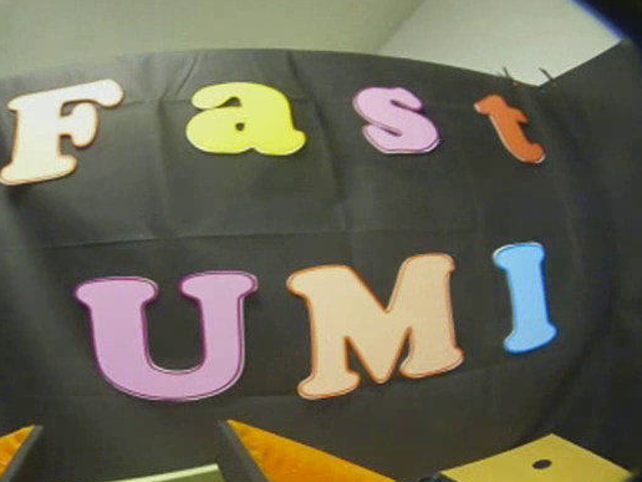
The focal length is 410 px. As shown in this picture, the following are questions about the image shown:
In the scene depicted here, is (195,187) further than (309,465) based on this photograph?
Yes

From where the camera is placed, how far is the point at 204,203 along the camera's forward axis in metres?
0.675

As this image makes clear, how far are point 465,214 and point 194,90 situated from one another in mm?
627

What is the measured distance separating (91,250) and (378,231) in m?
0.534

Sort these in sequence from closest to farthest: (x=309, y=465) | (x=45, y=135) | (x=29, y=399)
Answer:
(x=309, y=465)
(x=29, y=399)
(x=45, y=135)

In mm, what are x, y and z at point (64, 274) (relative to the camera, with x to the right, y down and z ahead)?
(-449, 65, 576)

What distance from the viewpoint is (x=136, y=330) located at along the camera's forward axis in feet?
1.942

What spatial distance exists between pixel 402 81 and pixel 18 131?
2.887ft

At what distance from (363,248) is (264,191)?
0.710 feet

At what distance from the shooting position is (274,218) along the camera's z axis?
2.294ft

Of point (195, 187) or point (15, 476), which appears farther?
point (195, 187)

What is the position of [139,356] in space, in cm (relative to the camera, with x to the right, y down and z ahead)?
(-29.8, 22.8, 58.4)

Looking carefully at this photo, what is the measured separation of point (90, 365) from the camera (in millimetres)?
556

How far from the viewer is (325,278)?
690 mm

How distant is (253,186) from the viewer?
0.705 metres

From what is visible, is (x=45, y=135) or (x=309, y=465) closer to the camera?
(x=309, y=465)

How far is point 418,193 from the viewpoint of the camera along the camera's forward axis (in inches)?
30.73

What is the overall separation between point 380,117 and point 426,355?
0.530 metres

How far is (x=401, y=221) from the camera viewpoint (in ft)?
2.488

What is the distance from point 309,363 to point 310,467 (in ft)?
1.887

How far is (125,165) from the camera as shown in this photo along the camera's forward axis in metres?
0.655

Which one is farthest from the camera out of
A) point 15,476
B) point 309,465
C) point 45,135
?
point 45,135

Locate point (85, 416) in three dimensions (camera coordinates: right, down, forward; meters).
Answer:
(-0.389, 0.363, 0.533)
